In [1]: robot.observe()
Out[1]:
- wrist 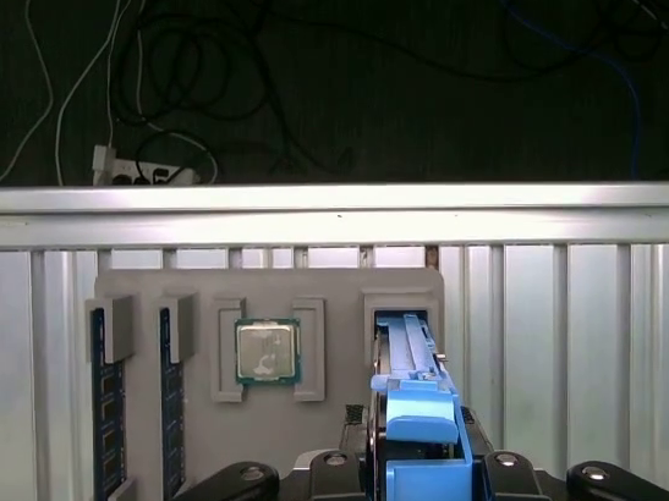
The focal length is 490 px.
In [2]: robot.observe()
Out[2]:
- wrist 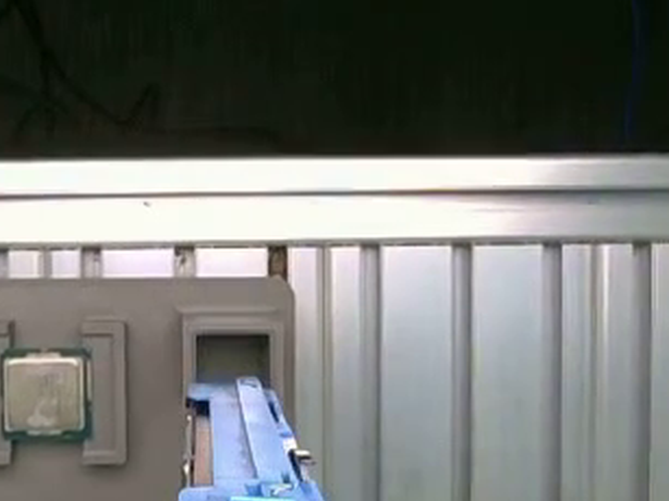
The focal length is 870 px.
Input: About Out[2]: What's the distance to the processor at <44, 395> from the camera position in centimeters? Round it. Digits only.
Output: 35
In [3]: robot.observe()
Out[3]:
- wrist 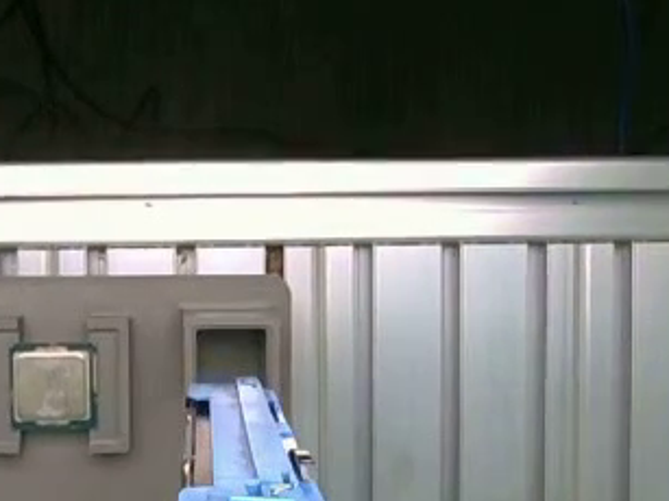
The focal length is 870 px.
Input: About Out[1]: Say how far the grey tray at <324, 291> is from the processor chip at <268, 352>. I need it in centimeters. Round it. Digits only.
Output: 5
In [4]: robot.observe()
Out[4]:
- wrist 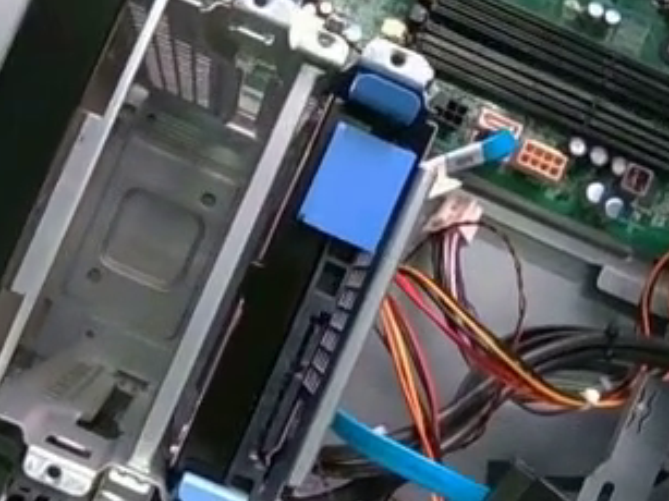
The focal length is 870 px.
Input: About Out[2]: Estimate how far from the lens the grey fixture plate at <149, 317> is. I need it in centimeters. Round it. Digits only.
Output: 36
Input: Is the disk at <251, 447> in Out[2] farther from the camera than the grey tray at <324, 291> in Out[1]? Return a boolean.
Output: False
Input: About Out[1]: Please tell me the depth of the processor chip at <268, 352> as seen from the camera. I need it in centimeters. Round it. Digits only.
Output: 28
